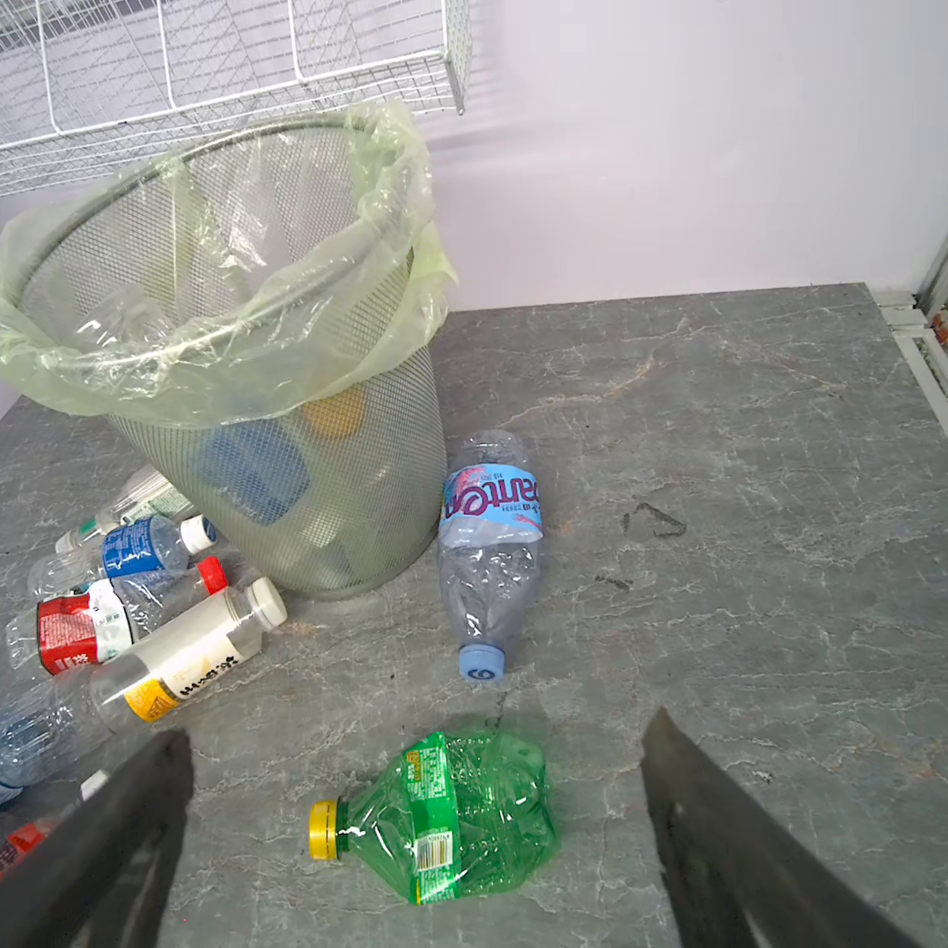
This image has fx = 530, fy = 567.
Query: Direction check: does moving the round pale-green bagged bin at (179, 274) to the green bottle mean going left or right in the image?
Result: Right.
Query: To drag the round pale-green bagged bin at (179, 274) across to the green bottle, does it go up or down in the image?
Result: Down.
